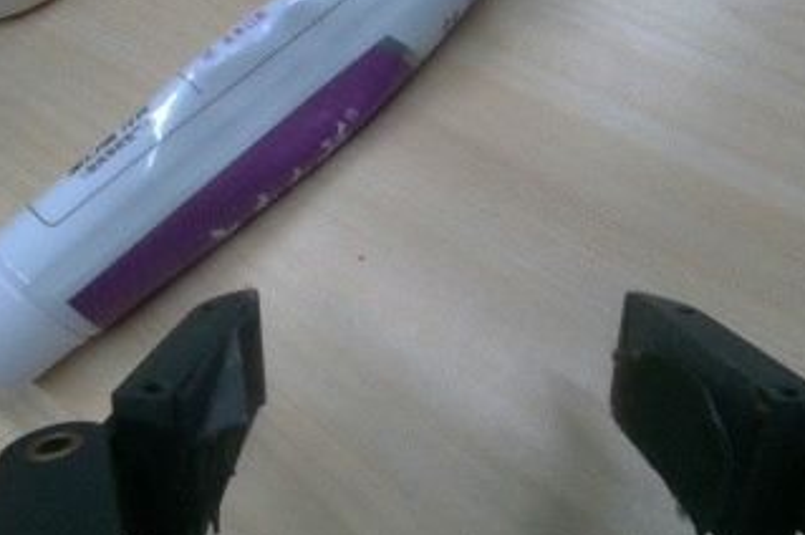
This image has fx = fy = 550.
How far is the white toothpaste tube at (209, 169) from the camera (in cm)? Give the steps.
Real size ≈ 3.5 cm
Opposite edges: (150, 101), (249, 215)
Size in pixels = sqrt((249 - 150)^2 + (215 - 101)^2) = 151 px
Depth = focal length * real size / size in pixels = 550 * 3.5 / 151 = 12.7 cm
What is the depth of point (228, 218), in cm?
13.8
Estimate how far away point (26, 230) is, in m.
0.121
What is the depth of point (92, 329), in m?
0.131
